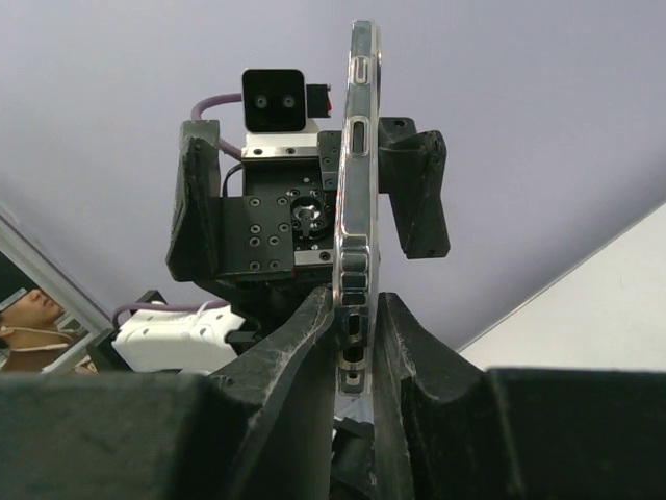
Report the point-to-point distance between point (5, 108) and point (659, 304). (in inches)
Somewhere around 36.1in.
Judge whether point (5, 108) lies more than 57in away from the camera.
No.
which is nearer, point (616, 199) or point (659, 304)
Point (659, 304), it seems.
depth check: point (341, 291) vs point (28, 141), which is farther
I think point (28, 141).
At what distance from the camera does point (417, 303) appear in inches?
Its depth is about 30.1in.
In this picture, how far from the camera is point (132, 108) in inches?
Maybe 26.2in.
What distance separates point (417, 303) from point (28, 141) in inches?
The distance is about 25.3in.
